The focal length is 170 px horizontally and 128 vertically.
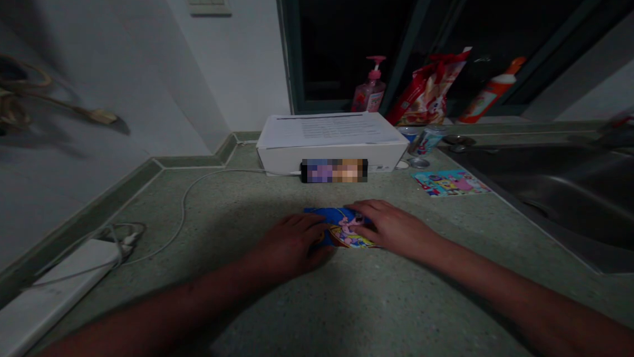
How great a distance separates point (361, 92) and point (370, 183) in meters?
0.374

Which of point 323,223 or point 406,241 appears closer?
point 406,241

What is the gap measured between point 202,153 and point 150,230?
0.270 meters

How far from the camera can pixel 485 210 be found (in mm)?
389

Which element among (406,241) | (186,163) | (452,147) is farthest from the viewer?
(452,147)

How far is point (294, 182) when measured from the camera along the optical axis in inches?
17.59

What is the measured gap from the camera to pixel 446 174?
48.0 centimetres

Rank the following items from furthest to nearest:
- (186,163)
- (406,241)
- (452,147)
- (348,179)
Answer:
(452,147) > (186,163) > (348,179) > (406,241)

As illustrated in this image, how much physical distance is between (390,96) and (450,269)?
0.694m

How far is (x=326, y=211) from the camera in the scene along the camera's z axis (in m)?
0.376

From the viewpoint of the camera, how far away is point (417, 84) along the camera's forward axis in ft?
1.684

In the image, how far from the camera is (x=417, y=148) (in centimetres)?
53.0

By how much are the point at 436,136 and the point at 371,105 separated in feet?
0.746

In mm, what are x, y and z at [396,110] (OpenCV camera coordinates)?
(279, -319, 602)

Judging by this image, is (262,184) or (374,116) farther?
(374,116)

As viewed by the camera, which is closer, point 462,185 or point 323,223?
point 323,223

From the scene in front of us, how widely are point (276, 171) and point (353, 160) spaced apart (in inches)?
7.54

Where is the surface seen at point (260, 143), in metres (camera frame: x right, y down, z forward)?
(-0.130, -0.106, 0.384)

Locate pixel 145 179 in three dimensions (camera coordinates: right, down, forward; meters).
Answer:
(-0.463, 0.003, 0.442)

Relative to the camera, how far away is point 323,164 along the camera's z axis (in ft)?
1.333

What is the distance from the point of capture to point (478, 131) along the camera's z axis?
0.633 meters

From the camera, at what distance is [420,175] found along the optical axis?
1.559 feet

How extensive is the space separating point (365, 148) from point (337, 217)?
0.688 feet
